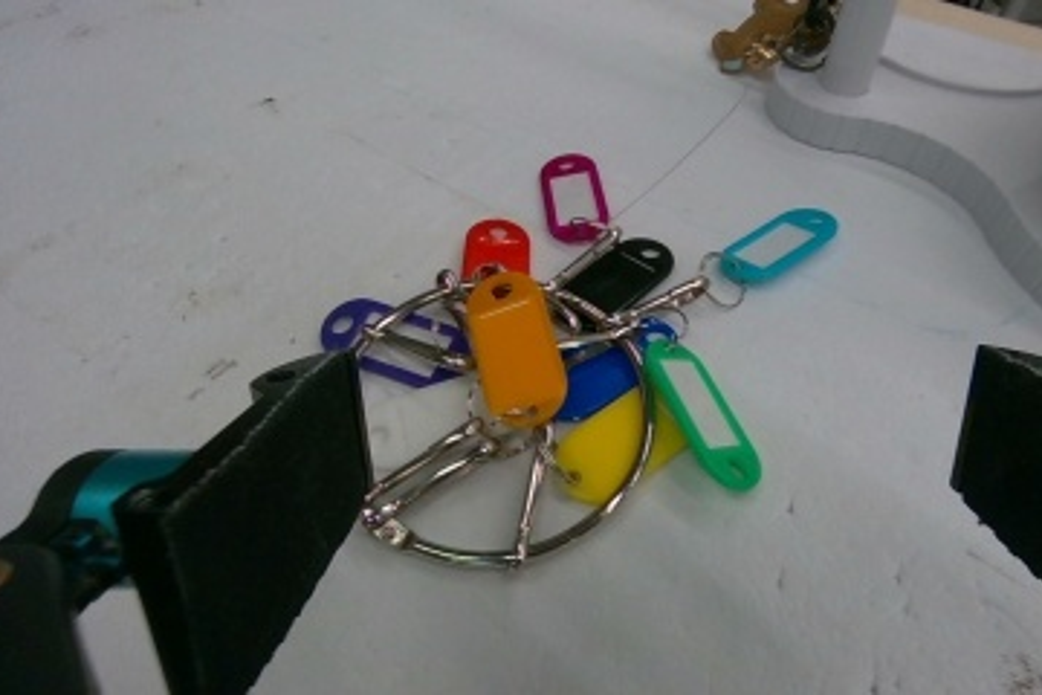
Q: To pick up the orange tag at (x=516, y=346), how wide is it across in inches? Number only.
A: 0.9
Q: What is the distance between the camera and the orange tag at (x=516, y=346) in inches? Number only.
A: 6.5
